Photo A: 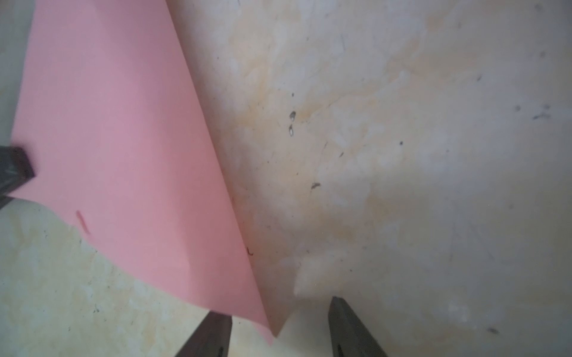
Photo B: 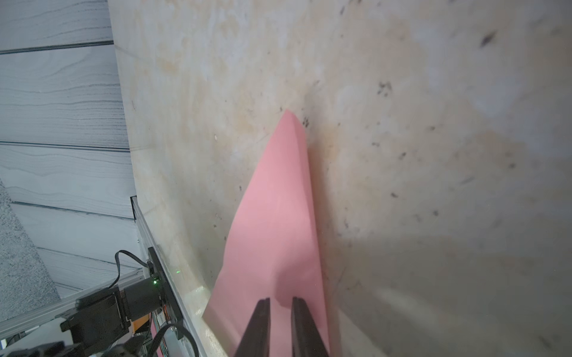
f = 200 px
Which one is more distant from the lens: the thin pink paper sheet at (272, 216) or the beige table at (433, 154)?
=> Farther: the thin pink paper sheet
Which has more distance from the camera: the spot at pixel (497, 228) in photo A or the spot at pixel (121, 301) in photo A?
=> The spot at pixel (121, 301) in photo A sits farther back.
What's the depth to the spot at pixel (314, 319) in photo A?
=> Close to 3.9 inches.
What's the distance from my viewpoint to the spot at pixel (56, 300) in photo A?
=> The spot at pixel (56, 300) in photo A sits about 7.7 inches away.
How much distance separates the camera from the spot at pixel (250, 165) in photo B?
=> 5.3 inches.
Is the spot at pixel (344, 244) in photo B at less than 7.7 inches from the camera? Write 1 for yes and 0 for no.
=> 1
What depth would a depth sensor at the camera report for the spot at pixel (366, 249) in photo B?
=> The spot at pixel (366, 249) in photo B sits about 3.2 inches away.
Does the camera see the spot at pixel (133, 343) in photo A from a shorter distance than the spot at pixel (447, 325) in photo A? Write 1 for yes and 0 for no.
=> 0
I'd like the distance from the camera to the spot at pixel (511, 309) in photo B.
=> I'd say 2.1 inches.
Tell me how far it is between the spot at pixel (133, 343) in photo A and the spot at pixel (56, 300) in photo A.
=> About 4.7 inches, straight-line.
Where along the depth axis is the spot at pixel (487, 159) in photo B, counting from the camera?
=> It's about 2.1 inches away.
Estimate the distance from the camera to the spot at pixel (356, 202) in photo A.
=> 3.6 inches, roughly.
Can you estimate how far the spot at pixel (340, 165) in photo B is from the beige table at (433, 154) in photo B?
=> About 1.3 inches apart.
